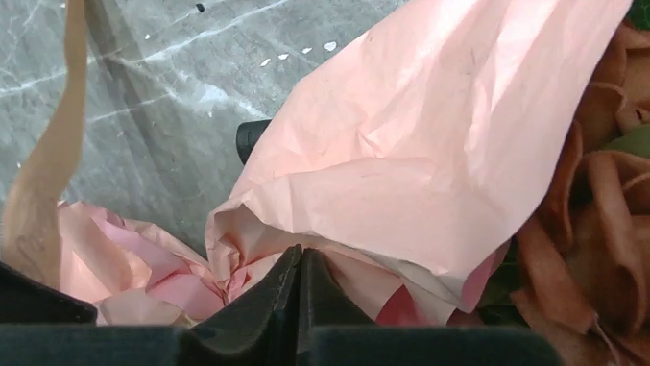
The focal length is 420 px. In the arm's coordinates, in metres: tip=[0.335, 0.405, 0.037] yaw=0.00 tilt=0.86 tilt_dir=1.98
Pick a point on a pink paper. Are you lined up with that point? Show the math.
Pink paper: at (421, 139)
Going straight down, the gripper lands at: (329, 244)
Error right in the picture ~ 0.046 m
Error up in the picture ~ 0.039 m
Picture right, in the arm's axes = (cos(yaw), sin(yaw)) = (cos(0.00), sin(0.00)) = (1.000, 0.000)
Picture up, in the arm's axes = (-sin(yaw), cos(yaw)) = (0.000, 1.000)
Move = error right * picture right + error up * picture up = 0.046 * (1.000, 0.000) + 0.039 * (0.000, 1.000) = (0.046, 0.039) m
Target = tip + move = (0.335, 0.405) + (0.046, 0.039) = (0.381, 0.444) m
Length of the move = sqrt(0.046**2 + 0.039**2) = 0.060 m
Lined up (within 0.02 m)? 0.060 >= 0.02, so no
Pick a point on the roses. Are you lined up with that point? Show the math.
Roses: at (642, 235)
Going straight down, the gripper lands at: (329, 244)
Error right in the picture ~ 0.093 m
Error up in the picture ~ 0.018 m
Picture right, in the arm's axes = (cos(yaw), sin(yaw)) = (cos(0.00), sin(0.00)) = (1.000, 0.000)
Picture up, in the arm's axes = (-sin(yaw), cos(yaw)) = (0.000, 1.000)
Move = error right * picture right + error up * picture up = 0.093 * (1.000, 0.000) + 0.018 * (0.000, 1.000) = (0.093, 0.018) m
Target = tip + move = (0.335, 0.405) + (0.093, 0.018) = (0.428, 0.423) m
Length of the move = sqrt(0.093**2 + 0.018**2) = 0.095 m
Lined up (within 0.02 m)? 0.095 >= 0.02, so no
